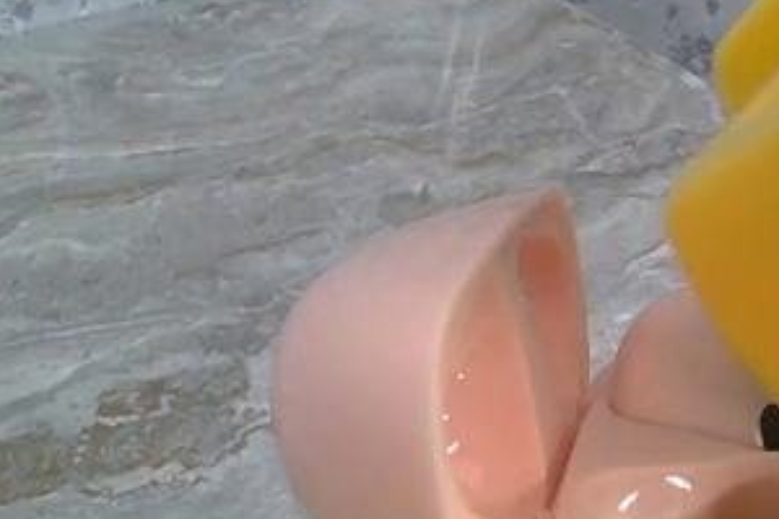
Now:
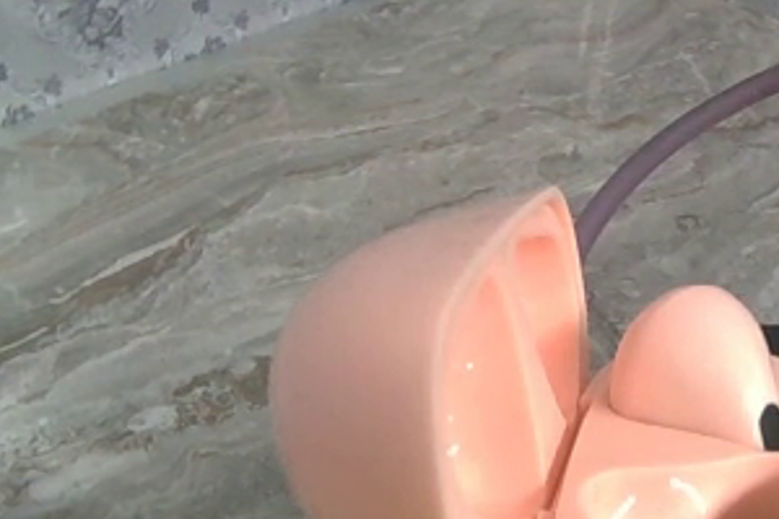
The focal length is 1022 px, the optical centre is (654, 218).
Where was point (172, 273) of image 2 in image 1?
out of view
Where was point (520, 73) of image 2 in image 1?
[366, 96]
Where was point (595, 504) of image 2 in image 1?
moved
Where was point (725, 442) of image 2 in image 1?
moved
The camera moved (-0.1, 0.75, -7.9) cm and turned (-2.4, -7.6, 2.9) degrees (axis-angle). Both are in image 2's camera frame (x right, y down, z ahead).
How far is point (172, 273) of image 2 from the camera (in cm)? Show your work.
Same point in image 1: out of view, so can't triangulate
Depth by eye ≈ 44.9 cm
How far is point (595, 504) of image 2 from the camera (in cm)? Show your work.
Same point in image 1: it moved, so can't triangulate
Depth by eye ≈ 6.7 cm
